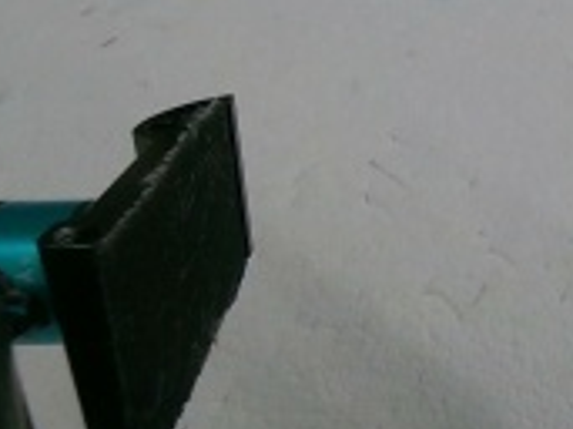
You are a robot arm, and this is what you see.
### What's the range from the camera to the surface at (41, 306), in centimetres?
8.7 centimetres

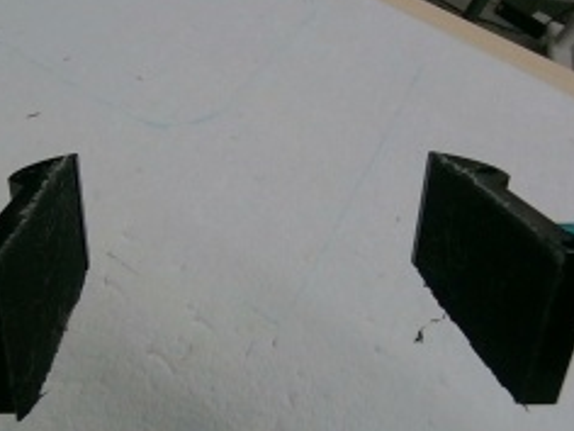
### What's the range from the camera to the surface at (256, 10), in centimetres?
31.0 centimetres

